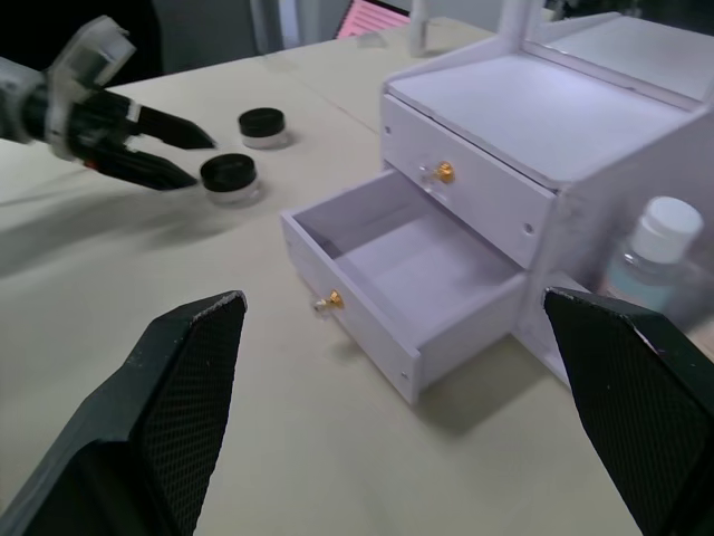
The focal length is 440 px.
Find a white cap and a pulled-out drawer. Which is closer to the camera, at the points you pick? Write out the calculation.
White cap: at (671, 223), depth ≈ 19.8 cm
Pulled-out drawer: at (417, 287), depth ≈ 32.3 cm
Comparison: 19.8 < 32.3
Closer: white cap
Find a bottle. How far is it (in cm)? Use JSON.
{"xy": [645, 262], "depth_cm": 21.1}
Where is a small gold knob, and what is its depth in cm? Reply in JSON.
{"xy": [444, 172], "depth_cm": 27.8}
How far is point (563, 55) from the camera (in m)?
0.320
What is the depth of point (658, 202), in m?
0.207
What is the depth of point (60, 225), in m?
0.395
